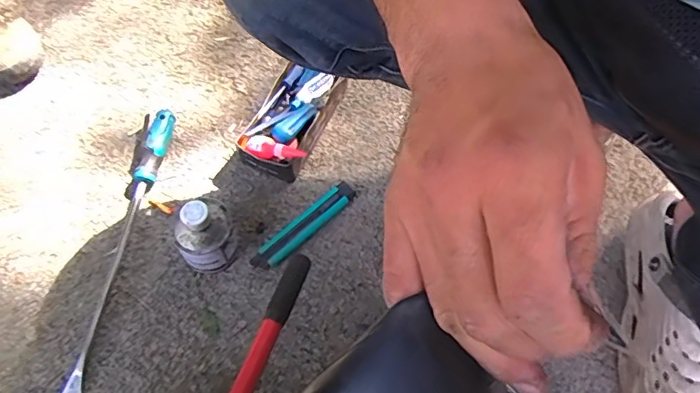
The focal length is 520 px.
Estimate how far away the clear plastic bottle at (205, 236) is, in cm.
58.4
